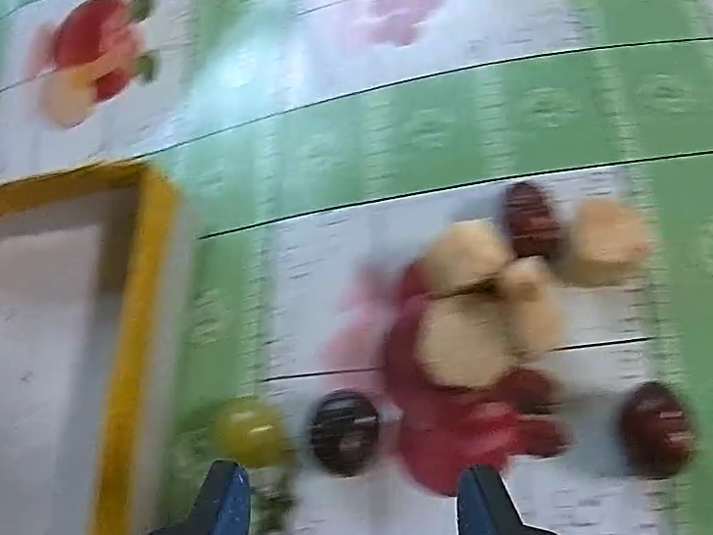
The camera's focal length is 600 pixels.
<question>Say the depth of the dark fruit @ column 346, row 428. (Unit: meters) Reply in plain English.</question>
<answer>From the viewpoint of this photo, the dark fruit @ column 346, row 428 is 0.189 m away.</answer>
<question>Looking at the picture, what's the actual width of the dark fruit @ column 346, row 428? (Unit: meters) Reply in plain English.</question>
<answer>The estimated width of the dark fruit @ column 346, row 428 is 0.022 m.</answer>
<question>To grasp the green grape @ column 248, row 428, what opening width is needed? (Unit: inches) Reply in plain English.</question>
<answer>The real width of the green grape @ column 248, row 428 is roughly 1.0 in.</answer>
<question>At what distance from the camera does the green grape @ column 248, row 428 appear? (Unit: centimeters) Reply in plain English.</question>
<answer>The depth of the green grape @ column 248, row 428 is 20.3 cm.</answer>
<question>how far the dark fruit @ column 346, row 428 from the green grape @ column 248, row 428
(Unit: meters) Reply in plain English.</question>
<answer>The direct distance between the dark fruit @ column 346, row 428 and the green grape @ column 248, row 428 works out to 0.037 m.</answer>
